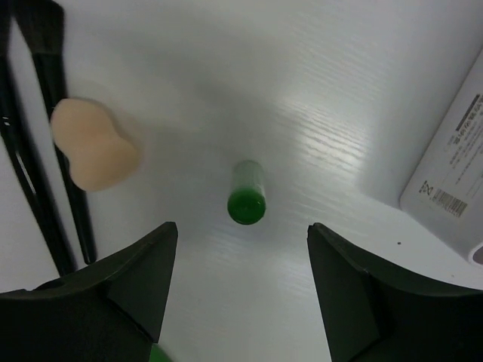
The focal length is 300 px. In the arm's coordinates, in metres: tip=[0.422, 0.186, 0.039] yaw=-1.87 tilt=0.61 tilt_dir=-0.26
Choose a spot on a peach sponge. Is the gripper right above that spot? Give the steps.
Peach sponge: pixel (93, 145)
Where the gripper would land: (244, 196)
Gap right in the picture ≈ -0.083 m
Gap up in the picture ≈ 0.039 m
Picture right, in the arm's axes = (cos(yaw), sin(yaw)) = (cos(-1.87), sin(-1.87)) = (-0.295, -0.956)
Picture up, in the arm's axes = (-sin(yaw), cos(yaw)) = (0.956, -0.295)
Move = gap right · picture right + gap up · picture up = -0.083 · (-0.295, -0.956) + 0.039 · (0.956, -0.295) = (0.062, 0.068) m
Goal = tip + move = (0.422, 0.186) + (0.062, 0.068) = (0.484, 0.254) m
Length of the move = √(0.062² + 0.068²) = 0.092 m
Lined up (within 0.02 m)? 0.092 ≥ 0.02, so no
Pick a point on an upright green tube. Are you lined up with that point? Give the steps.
Upright green tube: pixel (246, 193)
Where the gripper would land: (244, 196)
Gap right in the picture ≈ 0.003 m
Gap up in the picture ≈ 0.021 m
Picture right, in the arm's axes = (cos(yaw), sin(yaw)) = (cos(-1.87), sin(-1.87)) = (-0.295, -0.956)
Picture up, in the arm's axes = (-sin(yaw), cos(yaw)) = (0.956, -0.295)
Move = gap right · picture right + gap up · picture up = 0.003 · (-0.295, -0.956) + 0.021 · (0.956, -0.295) = (0.019, -0.009) m
Goal = tip + move = (0.422, 0.186) + (0.019, -0.009) = (0.441, 0.177) m
Length of the move = √(0.019² + (-0.009)²) = 0.021 m
Lined up (within 0.02 m)? 0.021 ≥ 0.02, so no
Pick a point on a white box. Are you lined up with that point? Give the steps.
White box: pixel (453, 143)
Where the gripper would land: (244, 196)
Gap right in the picture ≈ 0.121 m
Gap up in the picture ≈ 0.038 m
Picture right, in the arm's axes = (cos(yaw), sin(yaw)) = (cos(-1.87), sin(-1.87)) = (-0.295, -0.956)
Picture up, in the arm's axes = (-sin(yaw), cos(yaw)) = (0.956, -0.295)
Move = gap right · picture right + gap up · picture up = 0.121 · (-0.295, -0.956) + 0.038 · (0.956, -0.295) = (0.001, -0.127) m
Goal = tip + move = (0.422, 0.186) + (0.001, -0.127) = (0.423, 0.059) m
Length of the move = √(0.001² + (-0.127)²) = 0.127 m
Lined up (within 0.02 m)? 0.127 ≥ 0.02, so no
